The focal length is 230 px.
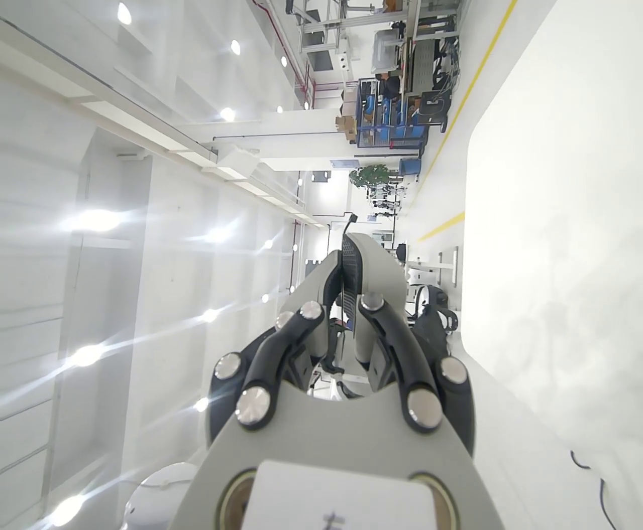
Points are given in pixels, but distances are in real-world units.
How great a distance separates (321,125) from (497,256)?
5591mm

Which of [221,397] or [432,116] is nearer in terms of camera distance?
[221,397]

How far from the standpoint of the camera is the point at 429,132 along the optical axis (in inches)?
178.94

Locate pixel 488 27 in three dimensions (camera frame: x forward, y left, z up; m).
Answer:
(2.169, -1.432, 2.142)

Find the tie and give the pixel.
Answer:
(347, 228)

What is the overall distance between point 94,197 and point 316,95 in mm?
6344

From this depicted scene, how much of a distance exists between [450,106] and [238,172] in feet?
15.162

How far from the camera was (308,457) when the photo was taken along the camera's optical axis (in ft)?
0.167

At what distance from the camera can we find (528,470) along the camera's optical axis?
50.37 inches

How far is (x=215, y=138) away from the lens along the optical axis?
5.451 metres

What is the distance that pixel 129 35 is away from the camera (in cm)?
388.0

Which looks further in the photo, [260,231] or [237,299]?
[260,231]

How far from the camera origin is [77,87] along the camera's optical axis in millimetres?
3178

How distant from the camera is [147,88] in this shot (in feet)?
13.684

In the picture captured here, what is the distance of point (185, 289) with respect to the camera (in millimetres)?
4789

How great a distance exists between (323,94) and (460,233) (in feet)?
22.526

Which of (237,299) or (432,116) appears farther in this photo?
(237,299)

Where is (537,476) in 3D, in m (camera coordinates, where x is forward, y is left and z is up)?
(1.196, -1.061, -1.233)
